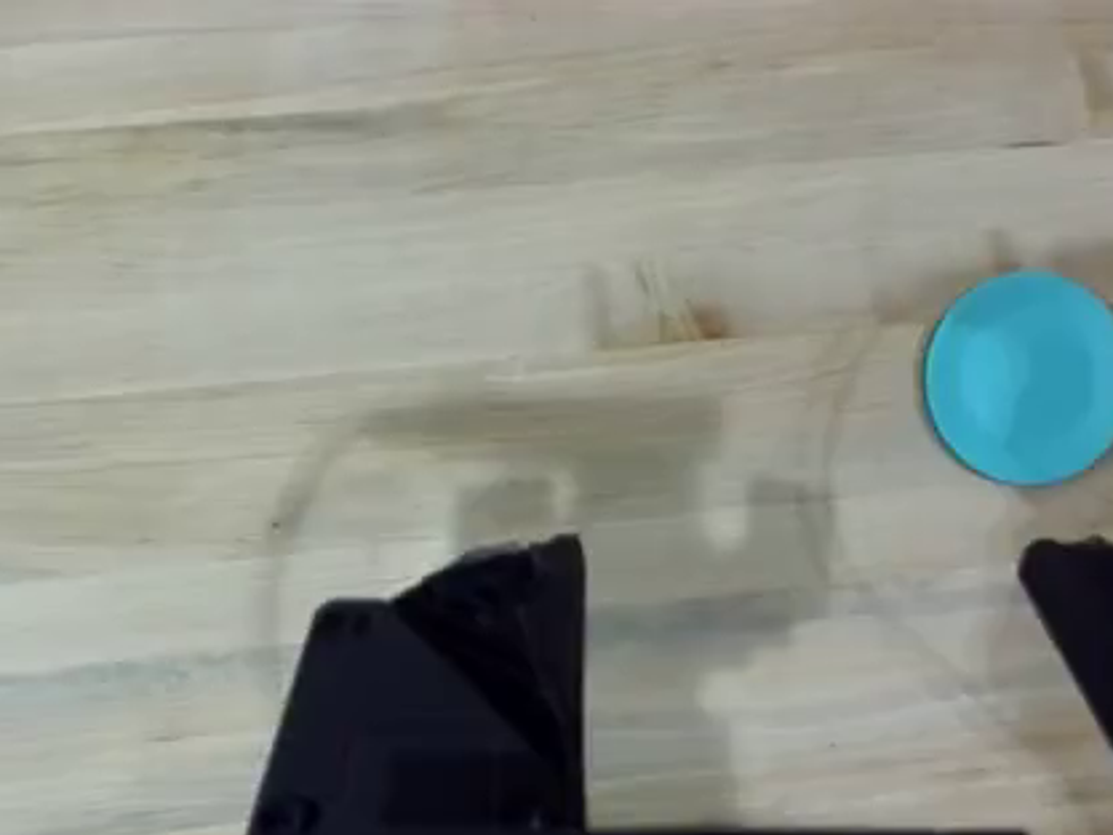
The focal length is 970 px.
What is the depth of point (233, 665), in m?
0.511
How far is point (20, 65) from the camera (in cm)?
50.2
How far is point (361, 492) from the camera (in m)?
0.514
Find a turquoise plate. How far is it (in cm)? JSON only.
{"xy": [1028, 380], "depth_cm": 52.9}
